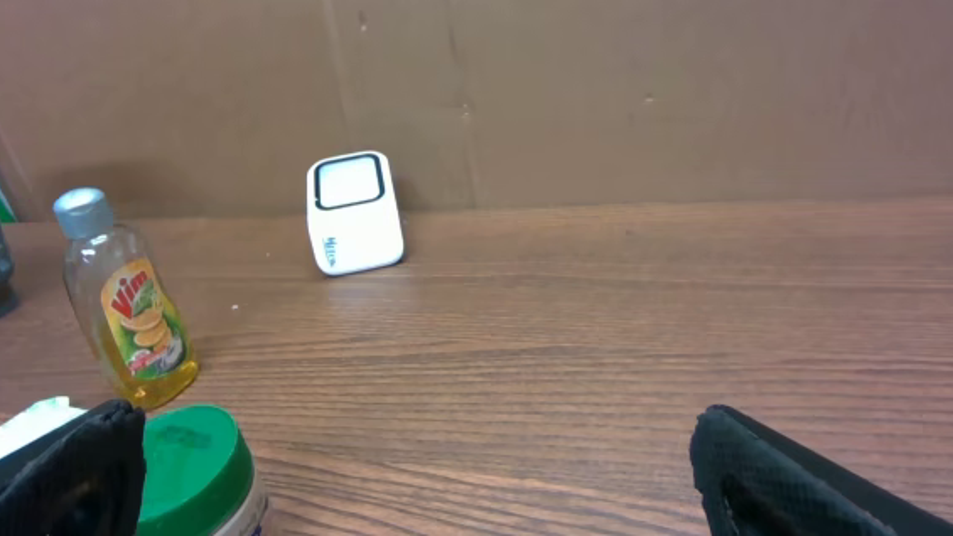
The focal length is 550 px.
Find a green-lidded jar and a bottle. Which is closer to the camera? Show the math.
Green-lidded jar: at (206, 499), depth ~ 22.6 cm
Bottle: at (123, 307), depth ~ 37.8 cm
Comparison: 22.6 < 37.8
Closer: green-lidded jar
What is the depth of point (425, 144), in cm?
64.3
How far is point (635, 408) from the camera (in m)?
0.335
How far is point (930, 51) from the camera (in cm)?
46.1
